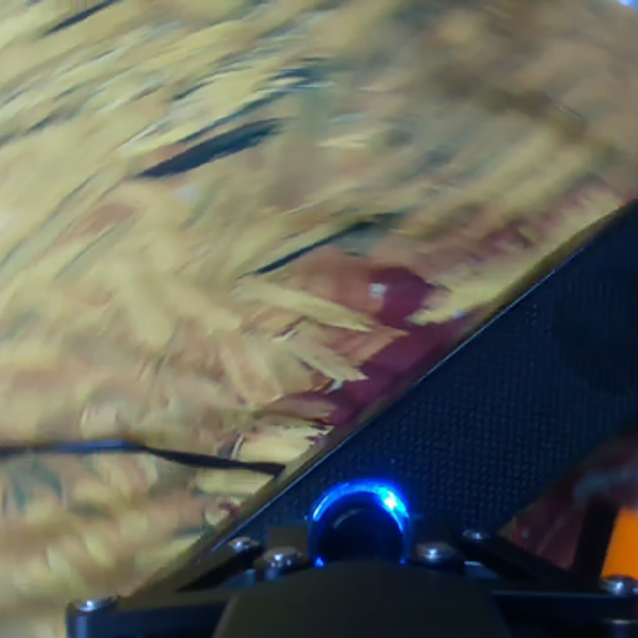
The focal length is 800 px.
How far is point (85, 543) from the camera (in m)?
0.31
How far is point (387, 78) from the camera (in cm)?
33.8
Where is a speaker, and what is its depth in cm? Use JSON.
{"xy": [615, 319], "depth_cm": 28.4}
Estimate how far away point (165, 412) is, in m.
0.31
